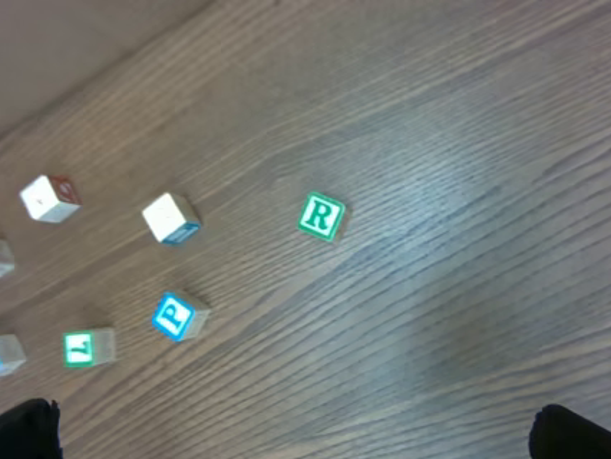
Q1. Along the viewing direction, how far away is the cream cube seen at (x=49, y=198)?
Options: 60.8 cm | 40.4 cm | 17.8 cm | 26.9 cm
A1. 40.4 cm

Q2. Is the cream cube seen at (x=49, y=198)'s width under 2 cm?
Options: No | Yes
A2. No

